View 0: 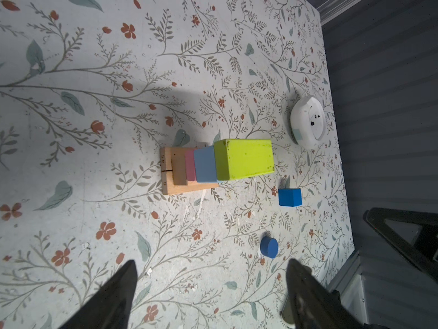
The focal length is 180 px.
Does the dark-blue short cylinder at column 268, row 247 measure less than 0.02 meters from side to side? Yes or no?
no
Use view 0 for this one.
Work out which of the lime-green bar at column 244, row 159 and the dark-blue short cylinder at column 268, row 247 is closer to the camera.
lime-green bar
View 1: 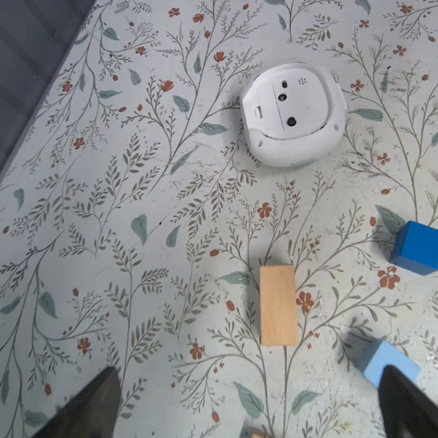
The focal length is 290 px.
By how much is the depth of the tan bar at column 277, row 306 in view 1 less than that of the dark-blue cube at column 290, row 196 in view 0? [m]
0.10
